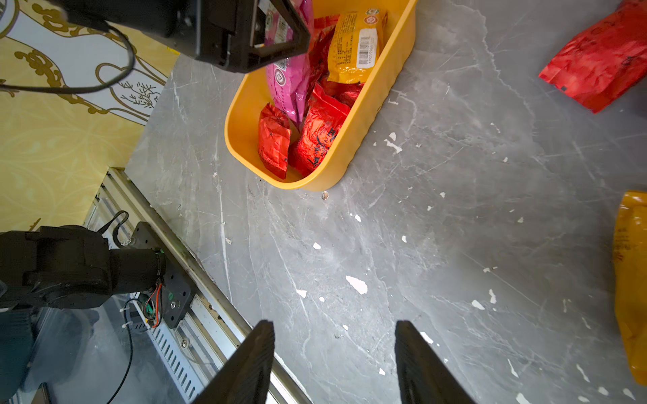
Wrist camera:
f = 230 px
The lateral shift required before the jaws line up with the yellow sachet at pixel (358,38) is 27 millimeters right.
To line up with the storage box at pixel (252,97), the gripper must shift left.
To line up on the storage box at pixel (252,97), the camera view shows the gripper should go up.
Looking through the wrist camera, the vertical separation between the gripper's forward line and the yellow sachet at pixel (358,38) is 126 millimeters up.
